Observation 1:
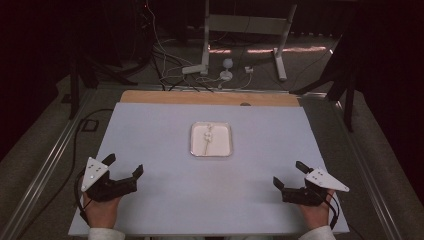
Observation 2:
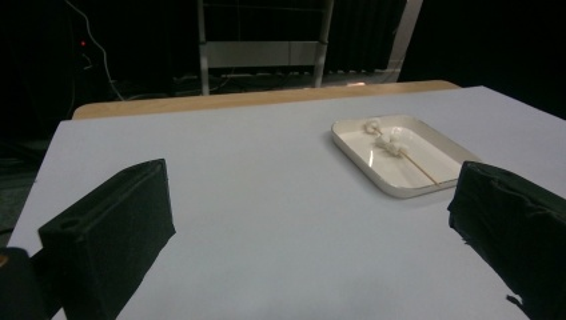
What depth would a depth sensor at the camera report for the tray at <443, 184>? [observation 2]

31.1 cm.

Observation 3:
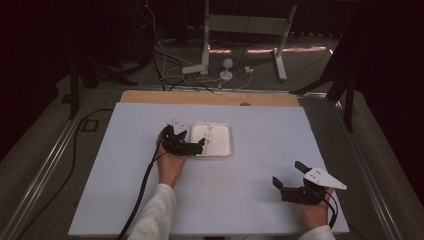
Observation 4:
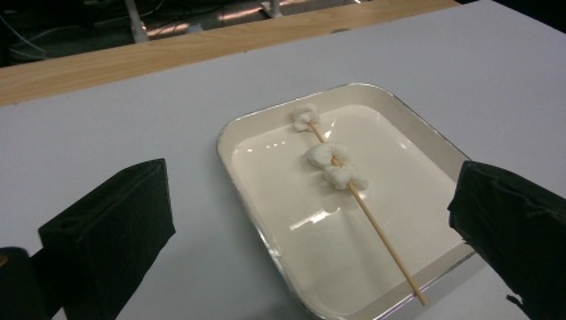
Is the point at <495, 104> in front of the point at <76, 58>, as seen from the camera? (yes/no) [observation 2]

Yes.

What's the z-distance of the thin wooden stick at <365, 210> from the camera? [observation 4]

17.2 cm.

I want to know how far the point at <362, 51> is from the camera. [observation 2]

245.9 cm.

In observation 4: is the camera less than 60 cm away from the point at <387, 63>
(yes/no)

Yes.

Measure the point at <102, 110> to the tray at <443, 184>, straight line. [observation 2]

48.8 cm.

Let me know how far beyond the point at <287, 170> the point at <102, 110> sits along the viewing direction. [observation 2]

11.9 cm.

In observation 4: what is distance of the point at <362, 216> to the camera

18.3 cm.

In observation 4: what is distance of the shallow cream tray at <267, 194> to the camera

18.9 cm.

